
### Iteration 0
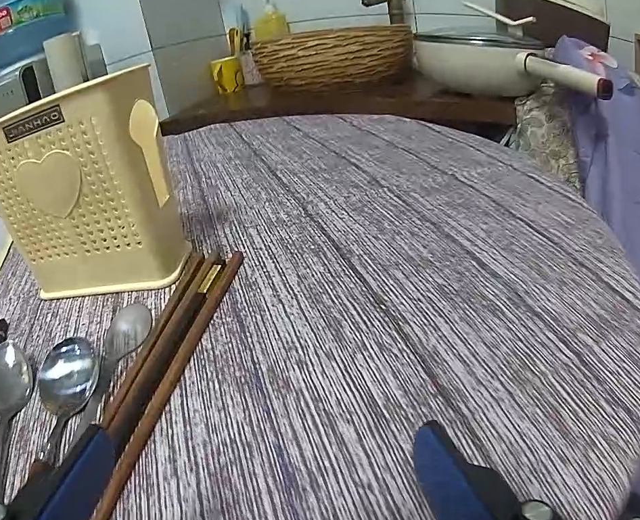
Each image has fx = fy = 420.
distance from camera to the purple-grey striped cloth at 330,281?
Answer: 10.7 in
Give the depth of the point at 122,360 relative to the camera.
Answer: 8.8 in
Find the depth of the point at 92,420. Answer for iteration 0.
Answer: 7.2 in

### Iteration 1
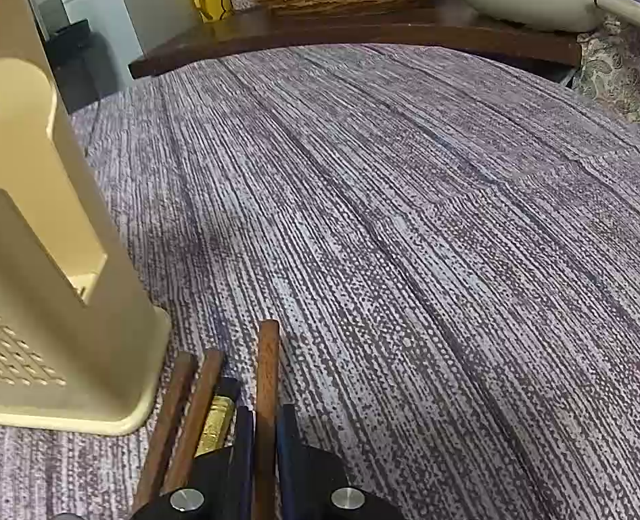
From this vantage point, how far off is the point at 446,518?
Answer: 4.1 in
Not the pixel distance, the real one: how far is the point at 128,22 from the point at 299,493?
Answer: 35.1 in
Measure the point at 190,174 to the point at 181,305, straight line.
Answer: 4.9 in

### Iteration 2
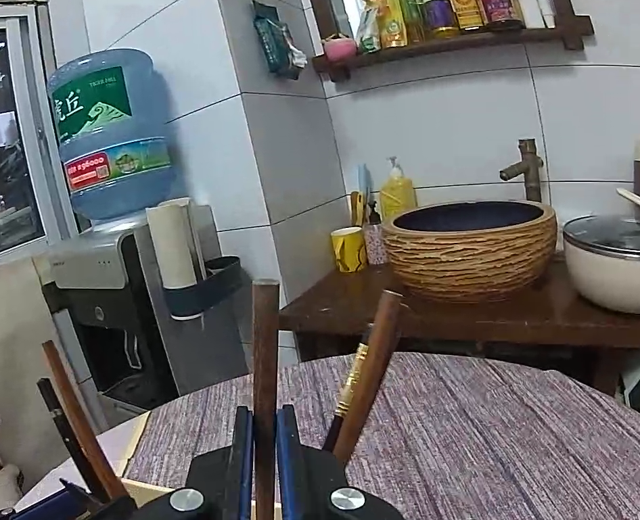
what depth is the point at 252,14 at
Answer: 34.7 in

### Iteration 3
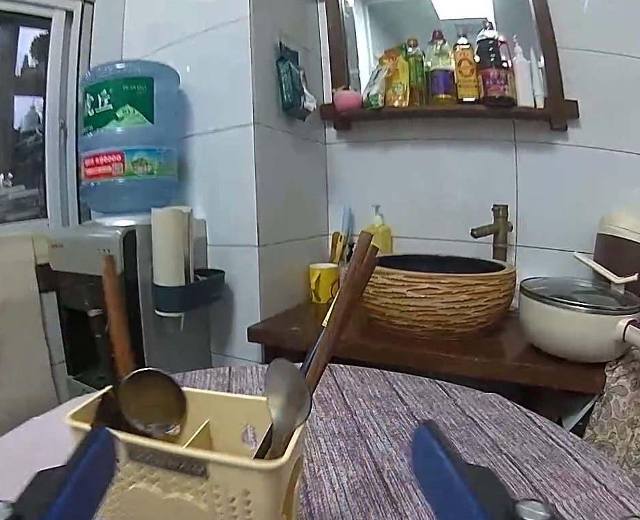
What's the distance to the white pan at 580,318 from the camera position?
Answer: 25.2 in
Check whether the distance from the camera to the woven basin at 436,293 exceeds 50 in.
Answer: No

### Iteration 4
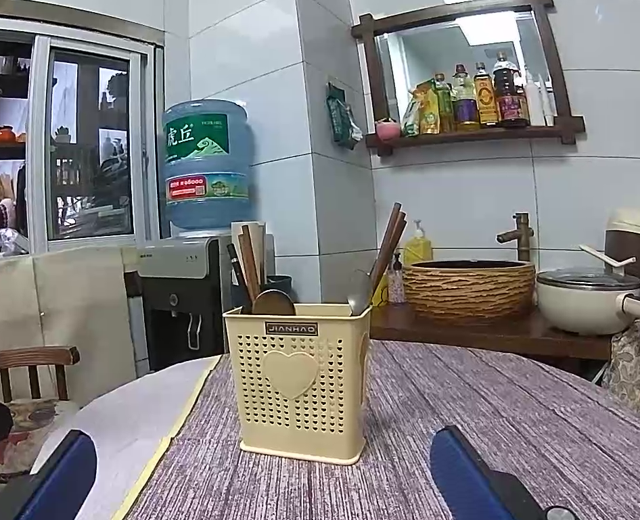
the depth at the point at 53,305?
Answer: 38.1 in
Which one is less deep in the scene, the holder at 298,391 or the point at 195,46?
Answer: The holder at 298,391
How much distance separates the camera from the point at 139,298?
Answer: 47.6 in
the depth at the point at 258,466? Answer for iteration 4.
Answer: 15.1 in
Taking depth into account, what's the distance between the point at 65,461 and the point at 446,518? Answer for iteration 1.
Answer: 5.6 in
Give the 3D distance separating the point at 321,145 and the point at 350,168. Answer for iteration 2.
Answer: 4.8 in
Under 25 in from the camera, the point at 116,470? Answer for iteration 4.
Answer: Yes
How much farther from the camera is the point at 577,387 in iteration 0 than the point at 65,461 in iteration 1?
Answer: 1.9 in
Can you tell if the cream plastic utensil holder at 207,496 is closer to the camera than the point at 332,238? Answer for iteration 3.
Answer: Yes
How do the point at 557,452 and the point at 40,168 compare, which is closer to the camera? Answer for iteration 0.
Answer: The point at 557,452
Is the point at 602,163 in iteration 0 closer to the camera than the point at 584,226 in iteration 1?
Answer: No
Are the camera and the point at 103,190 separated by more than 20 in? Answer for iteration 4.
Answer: Yes
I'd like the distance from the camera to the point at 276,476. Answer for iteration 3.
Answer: 7.2 in
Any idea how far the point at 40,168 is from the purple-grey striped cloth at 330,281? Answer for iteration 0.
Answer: 8.3 in
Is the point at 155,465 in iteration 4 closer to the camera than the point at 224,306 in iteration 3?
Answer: Yes
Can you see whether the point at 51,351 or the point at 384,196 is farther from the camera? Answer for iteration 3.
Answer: The point at 384,196
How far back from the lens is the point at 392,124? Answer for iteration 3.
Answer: 47.9 in
